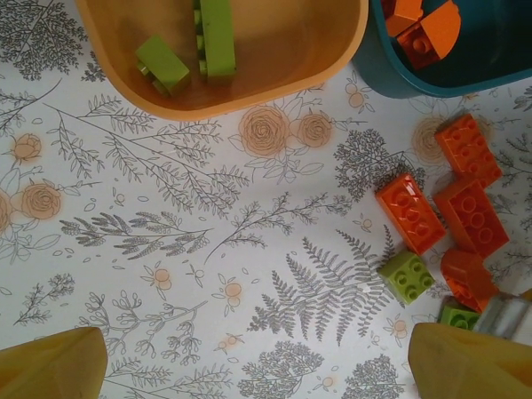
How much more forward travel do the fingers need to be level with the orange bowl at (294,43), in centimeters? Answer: around 22.5cm
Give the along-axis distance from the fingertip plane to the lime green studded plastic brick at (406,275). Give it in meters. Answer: around 0.160m
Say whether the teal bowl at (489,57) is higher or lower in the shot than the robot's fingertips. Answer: higher
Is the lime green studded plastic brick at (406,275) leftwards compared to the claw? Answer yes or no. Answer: no
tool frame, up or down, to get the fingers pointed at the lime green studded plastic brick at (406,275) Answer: down
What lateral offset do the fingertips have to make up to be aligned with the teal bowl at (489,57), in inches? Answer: right: 7.8in
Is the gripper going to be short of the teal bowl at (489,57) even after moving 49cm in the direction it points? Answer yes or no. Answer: no
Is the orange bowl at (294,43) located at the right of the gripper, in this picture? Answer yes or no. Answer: yes
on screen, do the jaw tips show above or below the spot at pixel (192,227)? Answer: below
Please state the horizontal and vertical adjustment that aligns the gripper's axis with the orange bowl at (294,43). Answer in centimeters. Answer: right: 3.1cm and up: 7.4cm
